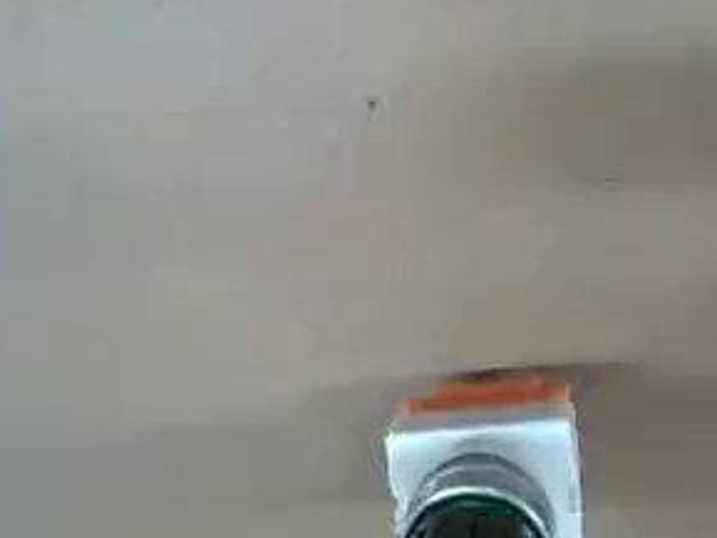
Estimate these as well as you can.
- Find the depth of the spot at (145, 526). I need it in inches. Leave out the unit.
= 9.9
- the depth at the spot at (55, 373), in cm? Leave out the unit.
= 24.8
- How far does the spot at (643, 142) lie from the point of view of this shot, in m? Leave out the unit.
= 0.211
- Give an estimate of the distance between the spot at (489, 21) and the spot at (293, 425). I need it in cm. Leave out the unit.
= 10.6
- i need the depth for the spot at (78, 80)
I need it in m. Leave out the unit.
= 0.232
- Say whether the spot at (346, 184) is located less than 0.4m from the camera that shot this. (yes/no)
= Yes
